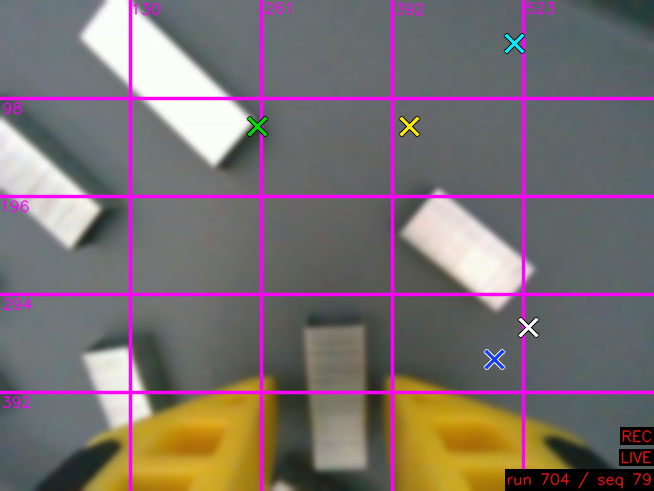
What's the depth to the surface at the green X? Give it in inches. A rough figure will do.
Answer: 3 inches
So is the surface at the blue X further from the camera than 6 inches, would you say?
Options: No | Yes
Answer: No
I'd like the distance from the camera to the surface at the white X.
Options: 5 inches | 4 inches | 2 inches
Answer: 4 inches
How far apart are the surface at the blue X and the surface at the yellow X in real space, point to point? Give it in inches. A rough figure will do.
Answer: 2 inches
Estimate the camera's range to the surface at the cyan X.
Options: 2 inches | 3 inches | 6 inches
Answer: 3 inches
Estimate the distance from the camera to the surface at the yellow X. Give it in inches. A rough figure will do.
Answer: 3 inches
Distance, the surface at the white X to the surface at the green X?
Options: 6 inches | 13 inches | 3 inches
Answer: 3 inches
